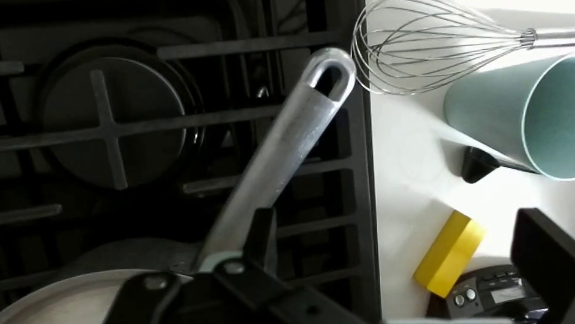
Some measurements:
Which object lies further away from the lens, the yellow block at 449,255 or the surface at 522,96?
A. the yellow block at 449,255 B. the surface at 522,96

A

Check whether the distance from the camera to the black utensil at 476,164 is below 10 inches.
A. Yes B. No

B

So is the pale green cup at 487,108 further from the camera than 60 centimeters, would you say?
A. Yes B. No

B

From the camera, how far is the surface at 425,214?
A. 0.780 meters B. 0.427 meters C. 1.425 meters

B

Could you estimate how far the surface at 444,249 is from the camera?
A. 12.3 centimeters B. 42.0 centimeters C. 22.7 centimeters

B

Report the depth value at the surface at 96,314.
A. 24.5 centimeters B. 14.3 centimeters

A

